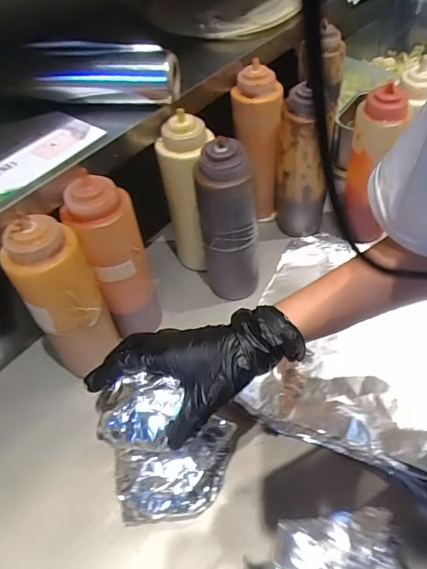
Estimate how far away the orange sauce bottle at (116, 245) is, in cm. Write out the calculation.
Edges: (79, 176), (157, 328)
Actual span ≈ 20.9 cm
Span in the image = √((157 − 79)² + (328 − 176)²) = 171 px
Focal length ≈ 470 px
Depth = focal length × actual span ÷ span in the image = 470 × 20.9 ÷ 171 = 57.4 cm
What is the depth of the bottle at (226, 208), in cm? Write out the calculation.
Edges: (218, 136), (238, 299)
Actual span ≈ 22.5 cm
Span in the image = √((238 − 218)² + (299 − 136)²) = 164 px
Depth = focal length × actual span ÷ span in the image = 470 × 22.5 ÷ 164 = 64.5 cm
